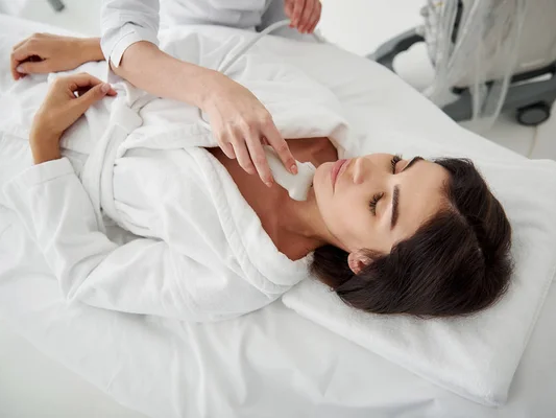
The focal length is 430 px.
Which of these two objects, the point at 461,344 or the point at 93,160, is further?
the point at 93,160

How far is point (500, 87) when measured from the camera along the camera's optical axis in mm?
1270

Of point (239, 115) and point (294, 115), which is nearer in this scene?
point (239, 115)

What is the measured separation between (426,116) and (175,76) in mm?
603

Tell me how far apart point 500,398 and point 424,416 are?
12cm

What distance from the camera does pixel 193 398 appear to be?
29.6 inches

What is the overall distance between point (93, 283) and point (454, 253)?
630 millimetres

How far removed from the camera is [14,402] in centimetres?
83

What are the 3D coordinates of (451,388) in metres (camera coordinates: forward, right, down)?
(0.67, 0.27, 0.28)

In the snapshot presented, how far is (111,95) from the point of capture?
38.5 inches

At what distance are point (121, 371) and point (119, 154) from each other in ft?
1.39

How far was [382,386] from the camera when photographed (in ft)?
2.35

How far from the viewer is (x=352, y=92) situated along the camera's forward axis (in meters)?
1.10

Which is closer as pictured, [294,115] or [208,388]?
[208,388]

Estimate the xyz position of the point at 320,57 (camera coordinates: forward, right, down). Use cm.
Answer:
(114, 11, -40)

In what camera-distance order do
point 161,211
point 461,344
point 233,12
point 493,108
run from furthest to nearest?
point 493,108, point 233,12, point 161,211, point 461,344

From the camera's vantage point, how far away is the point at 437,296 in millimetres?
689

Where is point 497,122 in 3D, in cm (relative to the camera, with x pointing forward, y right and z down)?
(145, 74, -29)

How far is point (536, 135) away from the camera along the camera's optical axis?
55.6 inches

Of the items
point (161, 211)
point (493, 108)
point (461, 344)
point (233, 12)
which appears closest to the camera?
point (461, 344)

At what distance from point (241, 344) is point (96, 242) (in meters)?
0.35

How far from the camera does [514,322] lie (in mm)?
689

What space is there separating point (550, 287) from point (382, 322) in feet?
0.99
